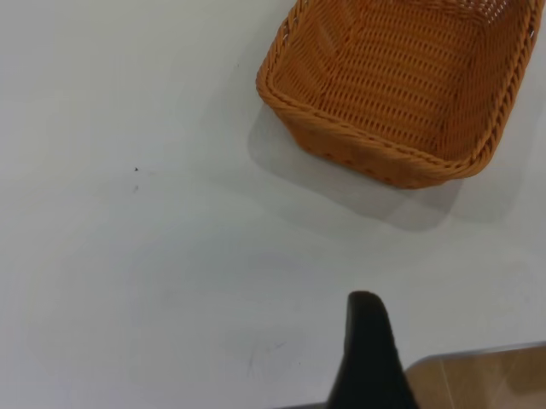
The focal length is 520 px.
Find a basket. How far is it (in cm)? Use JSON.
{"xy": [402, 84], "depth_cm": 52.9}
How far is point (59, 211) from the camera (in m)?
0.479
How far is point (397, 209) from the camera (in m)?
0.482
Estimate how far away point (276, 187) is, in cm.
49.2
